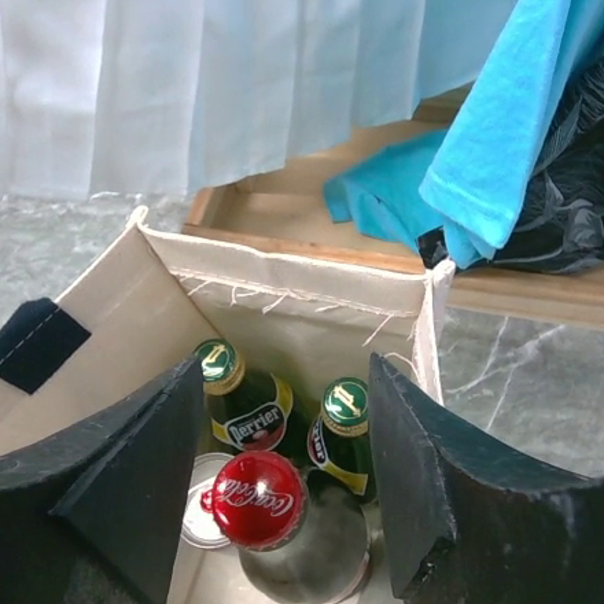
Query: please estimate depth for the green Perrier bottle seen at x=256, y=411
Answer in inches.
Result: 12.7 in
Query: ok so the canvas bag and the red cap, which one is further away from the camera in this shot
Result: The canvas bag
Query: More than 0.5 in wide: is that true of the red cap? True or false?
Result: True
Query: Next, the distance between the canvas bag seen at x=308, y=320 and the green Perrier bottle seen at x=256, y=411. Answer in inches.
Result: 3.6 in
